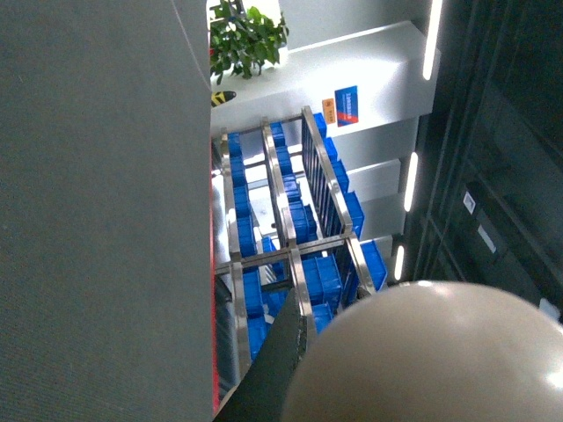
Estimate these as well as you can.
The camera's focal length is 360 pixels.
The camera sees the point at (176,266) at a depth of 58.5cm.
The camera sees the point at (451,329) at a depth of 6.9cm.
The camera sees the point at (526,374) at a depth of 6.1cm.
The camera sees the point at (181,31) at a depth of 105.4cm.
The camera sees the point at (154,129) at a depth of 63.8cm.
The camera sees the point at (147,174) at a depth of 55.6cm.
